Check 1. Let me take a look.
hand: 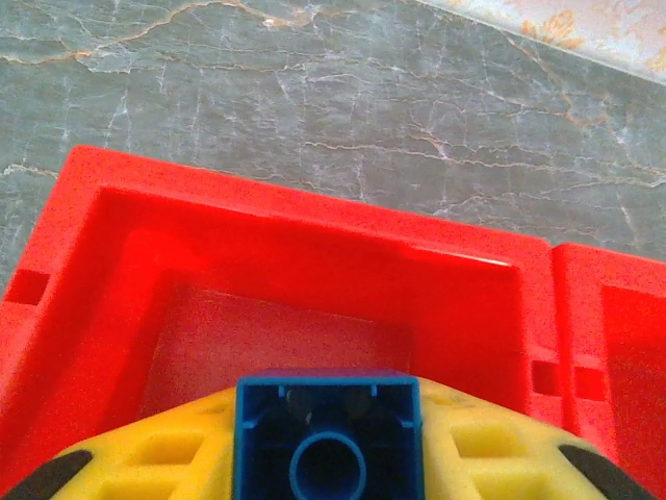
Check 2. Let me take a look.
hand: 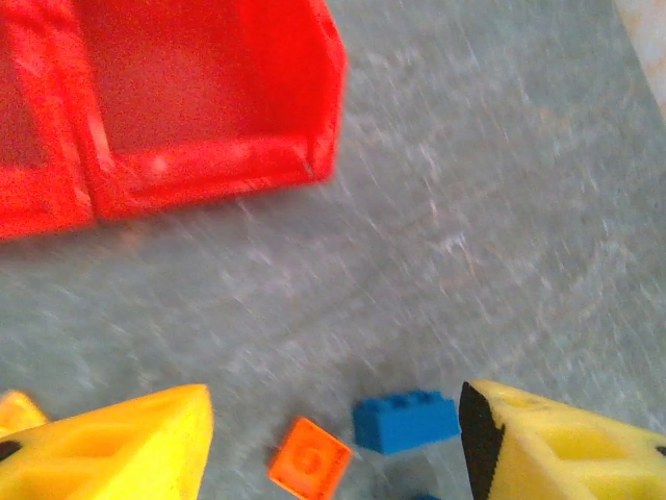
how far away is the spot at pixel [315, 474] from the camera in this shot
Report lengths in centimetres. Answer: It's 20.1 centimeters away.
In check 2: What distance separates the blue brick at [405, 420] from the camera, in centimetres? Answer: It's about 20.6 centimeters away.
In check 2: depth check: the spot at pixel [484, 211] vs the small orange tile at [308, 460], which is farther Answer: That would be the spot at pixel [484, 211].
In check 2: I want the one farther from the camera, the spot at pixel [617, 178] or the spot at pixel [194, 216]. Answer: The spot at pixel [617, 178] is farther.
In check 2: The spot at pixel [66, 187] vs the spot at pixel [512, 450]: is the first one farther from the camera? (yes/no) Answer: yes
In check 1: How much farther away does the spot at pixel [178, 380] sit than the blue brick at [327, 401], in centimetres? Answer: The spot at pixel [178, 380] sits 6.6 centimeters further back.
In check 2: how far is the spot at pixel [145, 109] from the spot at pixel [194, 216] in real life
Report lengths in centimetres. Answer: I get 6.6 centimeters.
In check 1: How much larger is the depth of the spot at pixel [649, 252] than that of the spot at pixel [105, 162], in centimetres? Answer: Just about 10.8 centimeters.
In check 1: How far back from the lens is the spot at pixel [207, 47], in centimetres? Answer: Roughly 21.0 centimeters.
